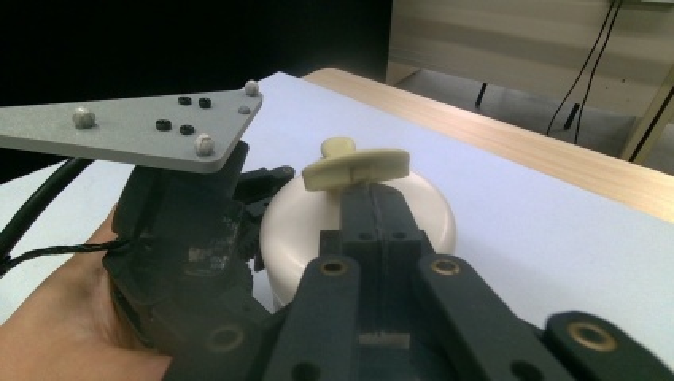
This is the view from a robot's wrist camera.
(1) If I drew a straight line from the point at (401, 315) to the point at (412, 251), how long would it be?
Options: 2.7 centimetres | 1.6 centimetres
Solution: 1.6 centimetres
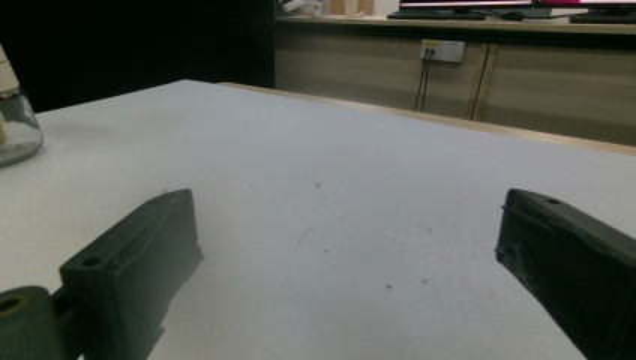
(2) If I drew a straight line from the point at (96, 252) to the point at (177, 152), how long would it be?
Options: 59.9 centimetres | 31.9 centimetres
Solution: 31.9 centimetres
